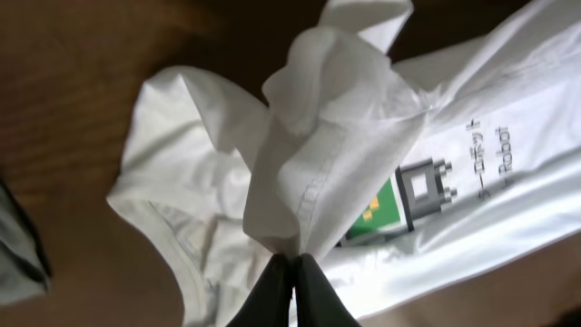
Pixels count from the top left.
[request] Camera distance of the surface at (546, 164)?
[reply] About 30 centimeters.
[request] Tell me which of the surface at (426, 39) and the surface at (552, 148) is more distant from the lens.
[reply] The surface at (552, 148).
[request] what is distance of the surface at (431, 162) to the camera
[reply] About 29 centimeters.
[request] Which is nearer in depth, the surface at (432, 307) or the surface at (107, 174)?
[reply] The surface at (107, 174).
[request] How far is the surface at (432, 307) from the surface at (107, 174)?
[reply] About 36 centimeters.
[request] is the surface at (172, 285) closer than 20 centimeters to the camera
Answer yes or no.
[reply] No.
